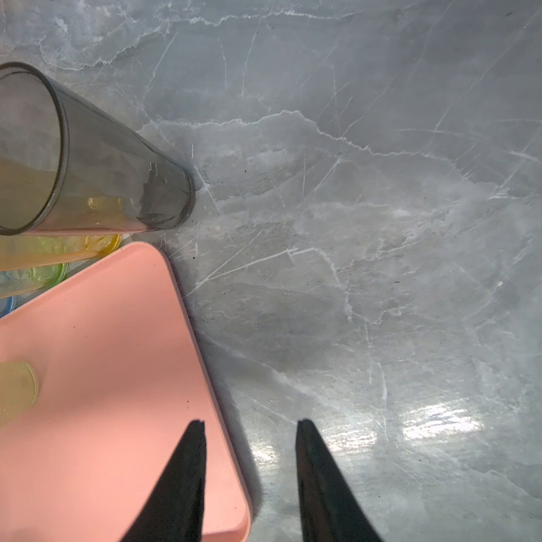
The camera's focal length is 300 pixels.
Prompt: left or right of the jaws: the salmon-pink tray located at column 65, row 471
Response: left

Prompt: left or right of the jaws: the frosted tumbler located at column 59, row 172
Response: left

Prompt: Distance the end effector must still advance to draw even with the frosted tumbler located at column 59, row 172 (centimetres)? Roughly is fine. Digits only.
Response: 9

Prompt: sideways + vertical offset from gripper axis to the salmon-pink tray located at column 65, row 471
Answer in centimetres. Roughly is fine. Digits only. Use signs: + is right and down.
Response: [-22, 26]

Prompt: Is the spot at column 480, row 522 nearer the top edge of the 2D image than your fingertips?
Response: no

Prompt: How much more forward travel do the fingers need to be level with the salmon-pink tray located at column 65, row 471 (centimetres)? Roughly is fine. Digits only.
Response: 14

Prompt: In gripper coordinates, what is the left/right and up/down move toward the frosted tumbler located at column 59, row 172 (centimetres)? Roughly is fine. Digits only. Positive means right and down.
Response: [-10, -6]

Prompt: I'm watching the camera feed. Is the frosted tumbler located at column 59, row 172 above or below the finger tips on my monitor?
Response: above

